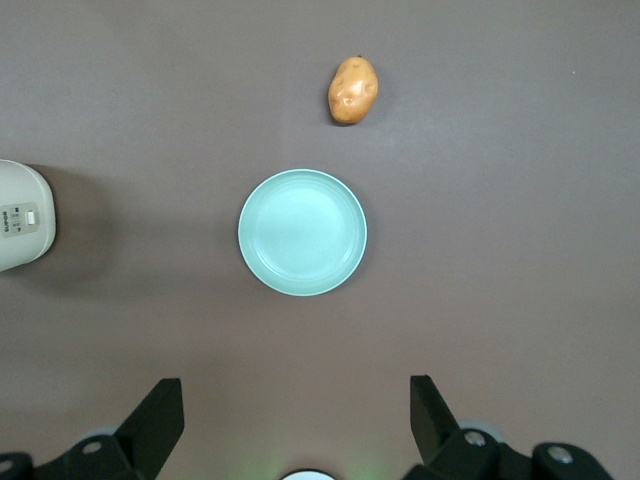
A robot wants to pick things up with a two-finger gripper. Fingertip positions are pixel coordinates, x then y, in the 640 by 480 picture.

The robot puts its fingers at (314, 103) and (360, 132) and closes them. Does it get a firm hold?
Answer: No

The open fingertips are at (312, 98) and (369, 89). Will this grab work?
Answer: No

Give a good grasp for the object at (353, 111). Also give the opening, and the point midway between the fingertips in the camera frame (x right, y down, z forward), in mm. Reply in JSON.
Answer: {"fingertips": [[326, 79], [378, 107]], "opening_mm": 86, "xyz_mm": [41, -214, 560]}

